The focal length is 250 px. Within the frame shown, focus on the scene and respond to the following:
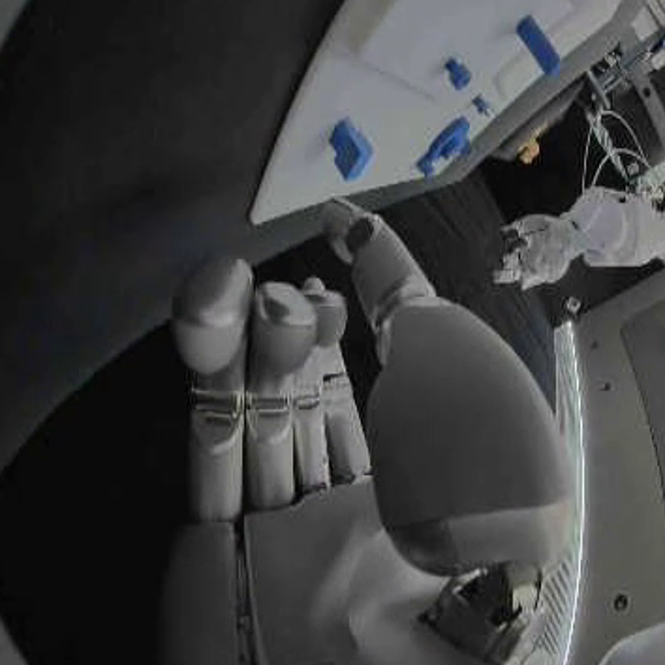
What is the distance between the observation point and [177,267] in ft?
0.514

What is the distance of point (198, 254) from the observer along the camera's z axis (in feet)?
0.538

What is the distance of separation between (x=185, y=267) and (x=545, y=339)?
278.4 centimetres

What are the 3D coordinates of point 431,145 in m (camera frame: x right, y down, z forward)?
(0.112, -0.181, 0.256)

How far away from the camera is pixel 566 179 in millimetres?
1668

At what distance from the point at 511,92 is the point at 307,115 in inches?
12.51

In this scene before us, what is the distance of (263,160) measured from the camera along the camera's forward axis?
13.8 cm

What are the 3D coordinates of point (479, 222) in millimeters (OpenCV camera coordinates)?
(1158, -718, 1729)

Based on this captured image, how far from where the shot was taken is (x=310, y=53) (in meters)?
0.092

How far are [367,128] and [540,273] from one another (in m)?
0.349

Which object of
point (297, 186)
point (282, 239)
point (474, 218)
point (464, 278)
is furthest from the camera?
point (474, 218)

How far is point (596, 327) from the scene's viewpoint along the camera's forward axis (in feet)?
5.590

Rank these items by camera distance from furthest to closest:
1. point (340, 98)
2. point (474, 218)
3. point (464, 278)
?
point (474, 218) > point (464, 278) > point (340, 98)

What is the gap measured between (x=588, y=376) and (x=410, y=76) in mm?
2764

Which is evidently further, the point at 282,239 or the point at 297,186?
the point at 282,239

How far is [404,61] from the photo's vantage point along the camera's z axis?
97 millimetres

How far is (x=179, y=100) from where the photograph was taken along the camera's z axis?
0.243 ft

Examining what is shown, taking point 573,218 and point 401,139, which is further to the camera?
point 573,218

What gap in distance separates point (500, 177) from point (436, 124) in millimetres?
2807

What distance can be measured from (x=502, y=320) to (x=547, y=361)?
946 mm

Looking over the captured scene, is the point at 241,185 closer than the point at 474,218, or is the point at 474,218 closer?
the point at 241,185

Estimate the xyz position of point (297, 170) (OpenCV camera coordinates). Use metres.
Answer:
(-0.025, -0.085, 0.155)

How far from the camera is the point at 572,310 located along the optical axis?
2.081 metres
